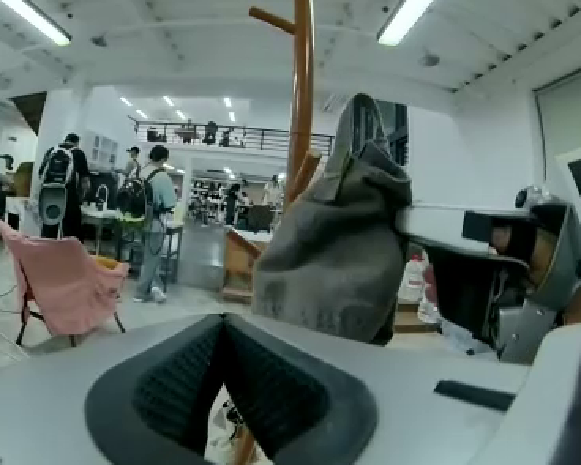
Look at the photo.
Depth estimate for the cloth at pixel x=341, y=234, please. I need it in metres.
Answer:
0.20 metres
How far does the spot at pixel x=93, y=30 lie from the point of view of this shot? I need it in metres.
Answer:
1.78 metres
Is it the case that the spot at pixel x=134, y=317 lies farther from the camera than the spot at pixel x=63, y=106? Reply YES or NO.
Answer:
NO
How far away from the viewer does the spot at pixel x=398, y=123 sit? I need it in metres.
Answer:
4.97 metres
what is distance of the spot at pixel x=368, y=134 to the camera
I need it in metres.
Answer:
0.21 metres
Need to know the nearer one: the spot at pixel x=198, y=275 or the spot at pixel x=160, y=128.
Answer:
the spot at pixel x=198, y=275
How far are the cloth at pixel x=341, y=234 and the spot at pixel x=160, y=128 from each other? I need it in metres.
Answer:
5.06 metres
